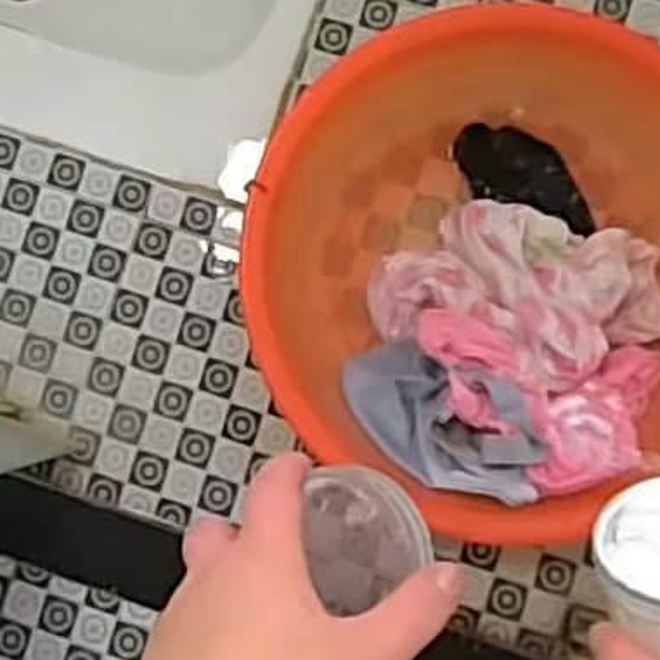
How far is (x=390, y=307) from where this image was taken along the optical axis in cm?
113.0

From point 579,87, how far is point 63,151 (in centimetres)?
54.3

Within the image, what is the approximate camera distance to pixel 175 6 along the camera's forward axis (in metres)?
1.340

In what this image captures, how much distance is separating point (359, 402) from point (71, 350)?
311mm

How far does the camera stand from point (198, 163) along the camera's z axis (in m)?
1.332

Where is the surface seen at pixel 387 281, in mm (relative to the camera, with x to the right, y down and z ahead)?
(56, -50, 1114)

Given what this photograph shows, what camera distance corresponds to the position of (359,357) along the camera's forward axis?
111.9 centimetres

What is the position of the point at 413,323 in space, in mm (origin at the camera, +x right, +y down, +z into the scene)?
(83, -9, 1129)

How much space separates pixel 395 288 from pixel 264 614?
0.731 m

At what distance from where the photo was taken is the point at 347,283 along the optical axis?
1.150 m

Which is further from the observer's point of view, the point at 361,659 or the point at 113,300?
the point at 113,300

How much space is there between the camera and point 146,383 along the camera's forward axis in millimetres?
1156

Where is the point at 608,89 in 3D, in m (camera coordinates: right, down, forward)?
(0.271, -0.236, 1.084)

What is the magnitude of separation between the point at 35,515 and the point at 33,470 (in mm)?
45

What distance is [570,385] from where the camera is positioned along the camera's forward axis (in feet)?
3.358

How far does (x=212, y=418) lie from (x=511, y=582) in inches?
13.34

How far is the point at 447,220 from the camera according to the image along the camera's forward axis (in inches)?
44.13

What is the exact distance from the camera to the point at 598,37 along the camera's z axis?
1051 millimetres

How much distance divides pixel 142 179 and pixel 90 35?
1.110 ft
